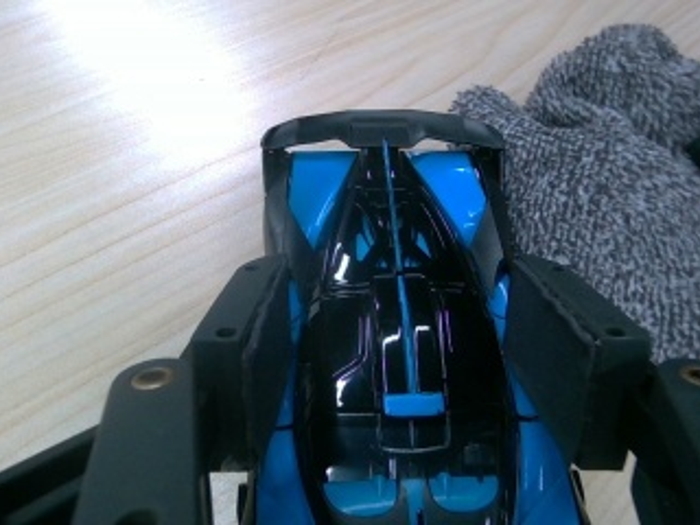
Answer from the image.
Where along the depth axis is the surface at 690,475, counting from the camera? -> I'd estimate 5.2 cm.
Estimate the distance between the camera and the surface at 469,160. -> 12.0 cm, roughly.
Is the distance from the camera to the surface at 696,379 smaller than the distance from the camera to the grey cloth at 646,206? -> Yep
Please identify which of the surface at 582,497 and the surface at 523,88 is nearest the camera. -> The surface at 582,497 is in front.
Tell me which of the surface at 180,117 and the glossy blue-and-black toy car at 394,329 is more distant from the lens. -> The surface at 180,117, it's more distant.
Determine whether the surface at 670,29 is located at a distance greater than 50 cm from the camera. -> Nope
